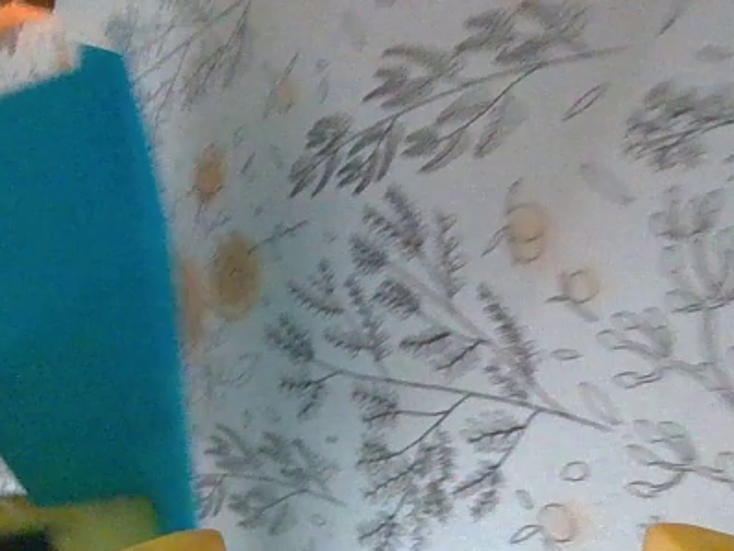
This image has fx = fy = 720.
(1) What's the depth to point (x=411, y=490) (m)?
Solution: 0.195 metres
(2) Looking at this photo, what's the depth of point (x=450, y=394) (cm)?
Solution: 18.4 centimetres
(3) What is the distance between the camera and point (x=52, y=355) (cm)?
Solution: 17.8 centimetres
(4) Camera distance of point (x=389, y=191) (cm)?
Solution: 19.8 centimetres
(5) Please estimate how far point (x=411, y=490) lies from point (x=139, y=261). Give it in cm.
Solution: 9.2 centimetres
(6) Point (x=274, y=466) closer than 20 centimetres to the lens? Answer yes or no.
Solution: no
